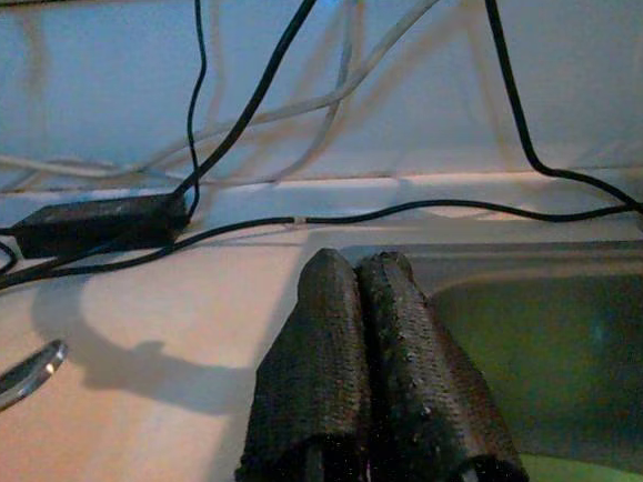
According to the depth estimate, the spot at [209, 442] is 19.6 centimeters from the camera.
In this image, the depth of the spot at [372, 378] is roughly 6.8 centimeters.
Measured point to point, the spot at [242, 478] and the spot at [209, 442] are 15.4 centimeters apart.
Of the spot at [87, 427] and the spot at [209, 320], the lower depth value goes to the spot at [87, 427].
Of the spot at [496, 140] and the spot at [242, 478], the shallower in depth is the spot at [242, 478].
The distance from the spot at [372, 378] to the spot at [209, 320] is 22.9 centimeters.
